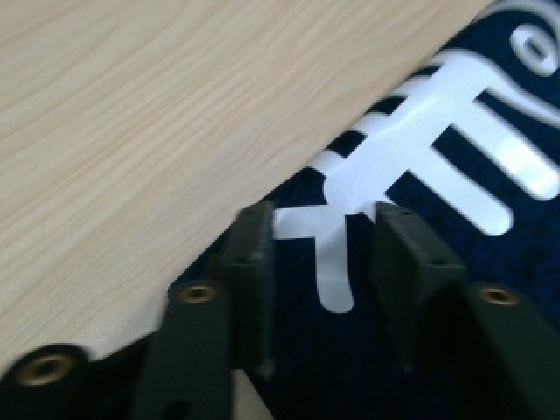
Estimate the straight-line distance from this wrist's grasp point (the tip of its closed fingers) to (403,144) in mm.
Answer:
67

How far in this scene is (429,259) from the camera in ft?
0.236

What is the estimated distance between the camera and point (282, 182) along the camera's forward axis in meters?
0.159

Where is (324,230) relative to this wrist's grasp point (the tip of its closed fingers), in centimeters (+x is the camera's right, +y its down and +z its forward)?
(0.1, -0.1, 0.8)

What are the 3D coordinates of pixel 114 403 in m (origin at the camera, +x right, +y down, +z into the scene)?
(-0.026, 0.030, 0.059)

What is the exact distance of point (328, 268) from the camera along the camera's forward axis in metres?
0.114

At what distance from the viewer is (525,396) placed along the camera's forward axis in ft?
0.146

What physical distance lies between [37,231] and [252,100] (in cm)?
10.6

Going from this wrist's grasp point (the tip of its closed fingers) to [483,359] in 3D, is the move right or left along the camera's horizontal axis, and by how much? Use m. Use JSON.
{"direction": "right", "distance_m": 0.018}

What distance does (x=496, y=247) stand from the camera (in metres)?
0.126

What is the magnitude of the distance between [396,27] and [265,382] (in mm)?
203

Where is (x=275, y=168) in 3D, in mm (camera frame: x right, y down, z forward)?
(-2, -18, 164)

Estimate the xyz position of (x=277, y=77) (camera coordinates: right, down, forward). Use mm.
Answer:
(-1, -66, 190)

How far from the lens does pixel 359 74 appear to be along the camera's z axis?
7.68 inches

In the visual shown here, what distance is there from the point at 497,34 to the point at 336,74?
7.9 centimetres

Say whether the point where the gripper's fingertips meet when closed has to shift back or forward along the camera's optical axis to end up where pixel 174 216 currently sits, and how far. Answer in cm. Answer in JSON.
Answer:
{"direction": "forward", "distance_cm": 3.7}

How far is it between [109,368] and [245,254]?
0.030 m

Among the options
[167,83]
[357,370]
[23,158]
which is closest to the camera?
[357,370]

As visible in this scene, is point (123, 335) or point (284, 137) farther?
point (284, 137)

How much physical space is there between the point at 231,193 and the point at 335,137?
0.055 m

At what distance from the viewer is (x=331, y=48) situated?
0.204 m

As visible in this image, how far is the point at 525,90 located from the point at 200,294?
177 millimetres

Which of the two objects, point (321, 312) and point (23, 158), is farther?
point (23, 158)

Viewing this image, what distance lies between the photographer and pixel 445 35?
215 mm

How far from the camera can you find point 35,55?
7.45 inches

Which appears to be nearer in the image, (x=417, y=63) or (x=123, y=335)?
(x=123, y=335)

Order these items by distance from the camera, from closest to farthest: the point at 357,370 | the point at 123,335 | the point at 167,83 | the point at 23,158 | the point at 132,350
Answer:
1. the point at 132,350
2. the point at 357,370
3. the point at 123,335
4. the point at 23,158
5. the point at 167,83
